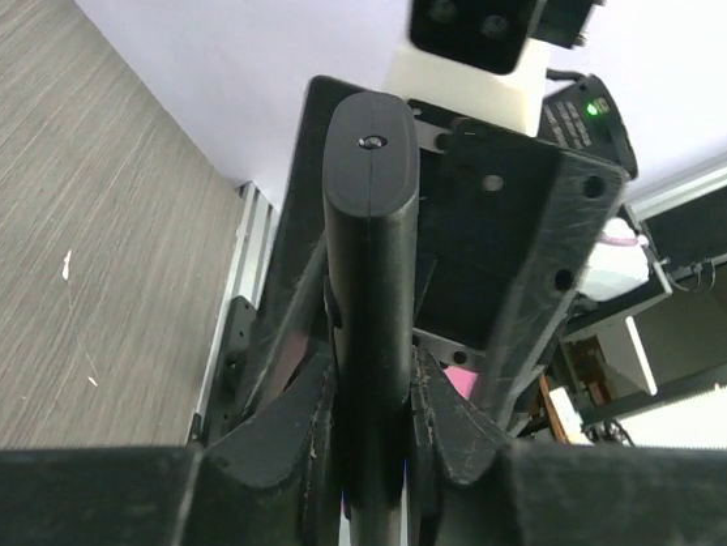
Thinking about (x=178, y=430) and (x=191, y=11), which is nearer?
(x=178, y=430)

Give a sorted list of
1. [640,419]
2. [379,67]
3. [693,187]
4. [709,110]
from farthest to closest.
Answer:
[640,419]
[693,187]
[709,110]
[379,67]

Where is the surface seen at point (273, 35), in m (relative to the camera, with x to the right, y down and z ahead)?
(-0.098, -0.260, 0.625)

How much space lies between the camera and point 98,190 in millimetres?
488

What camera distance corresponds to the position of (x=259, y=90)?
2.181 ft

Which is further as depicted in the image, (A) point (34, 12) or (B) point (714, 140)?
(B) point (714, 140)

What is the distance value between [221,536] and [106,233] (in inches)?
19.15

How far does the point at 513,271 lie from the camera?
0.185 meters

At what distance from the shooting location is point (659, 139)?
2.402 feet

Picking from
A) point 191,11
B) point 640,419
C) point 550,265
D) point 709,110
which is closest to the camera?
point 550,265

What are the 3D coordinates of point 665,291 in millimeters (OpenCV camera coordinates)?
(267, 17, 488)

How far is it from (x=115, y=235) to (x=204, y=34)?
10.49 inches

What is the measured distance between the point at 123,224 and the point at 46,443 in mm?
211

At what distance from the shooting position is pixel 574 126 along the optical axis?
0.260m

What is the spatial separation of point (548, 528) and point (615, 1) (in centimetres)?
72.0

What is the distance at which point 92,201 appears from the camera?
47.6 cm

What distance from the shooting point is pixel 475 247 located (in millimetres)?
191

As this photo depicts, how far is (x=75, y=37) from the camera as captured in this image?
54.4 centimetres

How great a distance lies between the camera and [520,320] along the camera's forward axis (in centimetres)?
18.5

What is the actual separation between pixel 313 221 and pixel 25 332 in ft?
0.921

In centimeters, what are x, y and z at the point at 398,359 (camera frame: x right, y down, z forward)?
(0.6, 1.4, 9.3)

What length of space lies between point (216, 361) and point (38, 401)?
19.2 cm

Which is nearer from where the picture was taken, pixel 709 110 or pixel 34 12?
pixel 34 12
